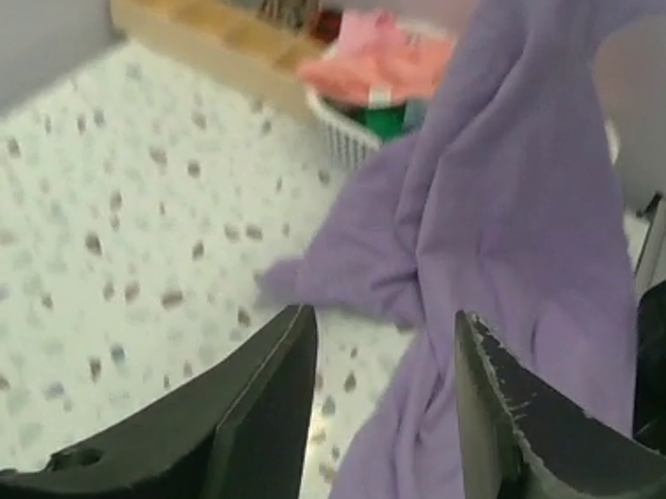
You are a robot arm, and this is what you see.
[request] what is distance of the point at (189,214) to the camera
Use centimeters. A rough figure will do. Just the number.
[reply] 76
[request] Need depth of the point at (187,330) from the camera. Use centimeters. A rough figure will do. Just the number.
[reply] 67
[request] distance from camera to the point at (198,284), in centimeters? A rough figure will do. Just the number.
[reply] 70
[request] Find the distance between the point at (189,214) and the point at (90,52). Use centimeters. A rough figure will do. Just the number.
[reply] 32
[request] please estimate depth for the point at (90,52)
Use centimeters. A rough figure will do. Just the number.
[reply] 92
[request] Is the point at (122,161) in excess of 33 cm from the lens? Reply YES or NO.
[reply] YES.
